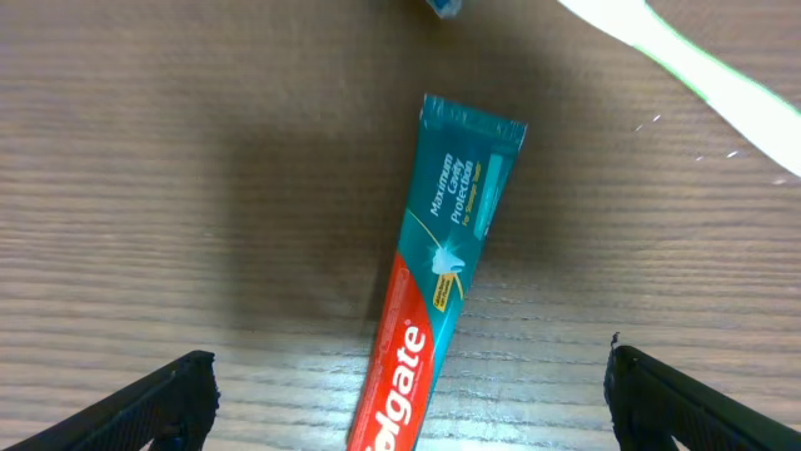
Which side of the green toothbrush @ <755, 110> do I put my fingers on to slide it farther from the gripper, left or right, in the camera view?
left
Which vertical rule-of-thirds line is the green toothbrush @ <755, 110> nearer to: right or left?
right
